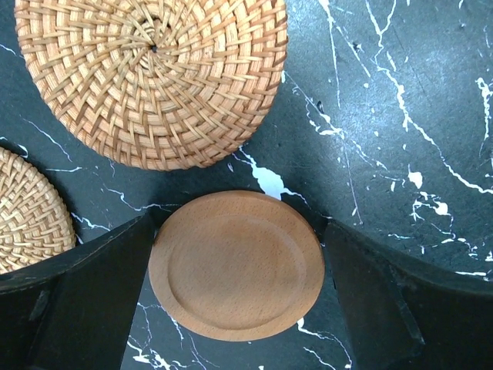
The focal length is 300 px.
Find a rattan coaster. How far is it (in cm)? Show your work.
Position in the image: (163, 84)
Opposite edges: (36, 85), (278, 85)
Span in the image = 278 - 36 = 242 px
Real span ≈ 10.1 cm
Distance = focal length * real span / span in the image = 300 * 10.1 / 242 = 12.5 cm
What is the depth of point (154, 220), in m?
0.152
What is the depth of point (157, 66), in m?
0.122
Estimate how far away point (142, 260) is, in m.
0.134
